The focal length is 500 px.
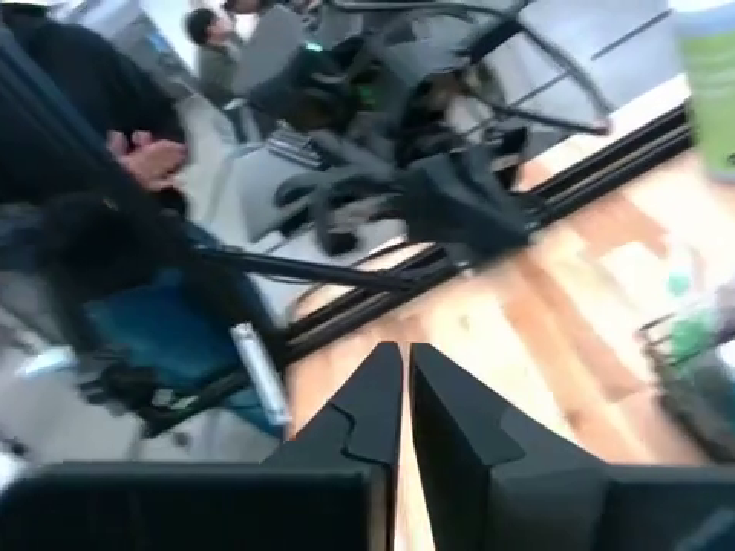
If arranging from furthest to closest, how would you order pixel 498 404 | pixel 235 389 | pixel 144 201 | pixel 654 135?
pixel 235 389 > pixel 654 135 > pixel 144 201 > pixel 498 404

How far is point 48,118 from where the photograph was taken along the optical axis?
1.763 ft

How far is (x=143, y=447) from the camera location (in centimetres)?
230.7

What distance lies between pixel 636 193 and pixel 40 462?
128.31 inches

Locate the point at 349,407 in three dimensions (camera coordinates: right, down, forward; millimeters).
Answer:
(-3, 19, 73)

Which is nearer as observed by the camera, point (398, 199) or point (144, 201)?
point (398, 199)

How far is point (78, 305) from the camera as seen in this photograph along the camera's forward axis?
0.736 meters

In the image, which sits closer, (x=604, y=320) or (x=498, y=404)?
(x=498, y=404)

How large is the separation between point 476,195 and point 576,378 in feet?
0.941

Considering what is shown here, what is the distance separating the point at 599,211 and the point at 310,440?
2.231ft

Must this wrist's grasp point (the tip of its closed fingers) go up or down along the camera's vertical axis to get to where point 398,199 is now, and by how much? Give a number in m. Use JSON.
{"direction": "up", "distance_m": 0.066}

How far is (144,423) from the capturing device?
0.795 metres

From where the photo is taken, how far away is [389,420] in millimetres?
70

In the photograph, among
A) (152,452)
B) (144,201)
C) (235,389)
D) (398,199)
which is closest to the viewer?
(398,199)

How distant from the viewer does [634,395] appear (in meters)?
0.458

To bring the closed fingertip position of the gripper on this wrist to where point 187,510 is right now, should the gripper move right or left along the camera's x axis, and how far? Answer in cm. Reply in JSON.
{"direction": "left", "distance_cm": 2.1}

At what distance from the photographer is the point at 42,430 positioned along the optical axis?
3.016m

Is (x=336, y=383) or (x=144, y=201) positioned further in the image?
(x=336, y=383)

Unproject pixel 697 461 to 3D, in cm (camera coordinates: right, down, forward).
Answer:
(26.1, 14.7, 39.5)

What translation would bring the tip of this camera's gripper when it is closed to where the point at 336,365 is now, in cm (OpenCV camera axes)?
(-5.3, 10.9, 60.3)

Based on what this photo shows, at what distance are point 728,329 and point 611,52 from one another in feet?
9.313

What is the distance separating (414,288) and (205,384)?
394mm

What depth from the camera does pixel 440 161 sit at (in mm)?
310

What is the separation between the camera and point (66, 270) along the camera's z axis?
0.721m

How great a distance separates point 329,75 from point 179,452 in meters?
2.119

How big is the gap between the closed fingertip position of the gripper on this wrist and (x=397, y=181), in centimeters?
21.1

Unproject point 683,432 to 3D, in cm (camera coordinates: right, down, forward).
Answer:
(26.3, 13.0, 41.5)
